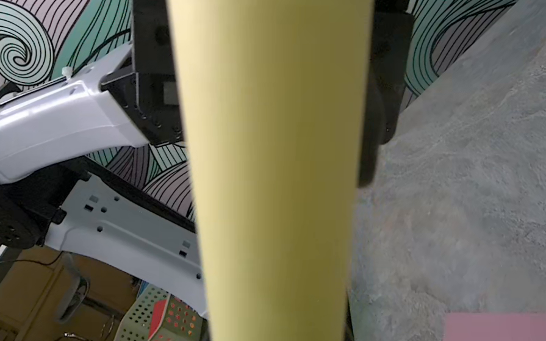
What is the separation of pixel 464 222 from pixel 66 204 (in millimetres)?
414

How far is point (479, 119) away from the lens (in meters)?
0.512

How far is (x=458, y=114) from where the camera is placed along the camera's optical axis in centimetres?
54.5

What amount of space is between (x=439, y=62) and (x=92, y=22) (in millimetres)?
580

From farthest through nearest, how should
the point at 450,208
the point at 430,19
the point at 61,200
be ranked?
the point at 430,19, the point at 450,208, the point at 61,200

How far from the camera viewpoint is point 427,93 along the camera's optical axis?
24.50 inches

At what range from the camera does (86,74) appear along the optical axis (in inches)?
11.37

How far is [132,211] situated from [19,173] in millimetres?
128

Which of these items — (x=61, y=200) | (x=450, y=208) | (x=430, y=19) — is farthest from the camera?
(x=430, y=19)

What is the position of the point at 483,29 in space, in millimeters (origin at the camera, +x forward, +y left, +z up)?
(638, -338, 213)

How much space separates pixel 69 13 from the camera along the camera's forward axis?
639 mm

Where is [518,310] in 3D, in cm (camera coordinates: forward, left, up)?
(37.5, -20.7, -10.6)

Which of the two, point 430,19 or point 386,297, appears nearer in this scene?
point 386,297

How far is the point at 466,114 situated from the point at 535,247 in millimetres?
199

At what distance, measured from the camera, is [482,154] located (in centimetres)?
48.2

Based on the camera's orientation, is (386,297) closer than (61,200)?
No

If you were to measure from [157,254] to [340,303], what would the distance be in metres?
0.414

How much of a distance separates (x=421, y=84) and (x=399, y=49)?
0.596 meters

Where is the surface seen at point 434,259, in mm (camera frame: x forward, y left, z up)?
(474, -175, -86)

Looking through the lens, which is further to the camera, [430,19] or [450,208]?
[430,19]

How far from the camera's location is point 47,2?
629mm

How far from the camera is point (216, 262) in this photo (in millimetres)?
56

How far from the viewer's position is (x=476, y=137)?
1.648 feet
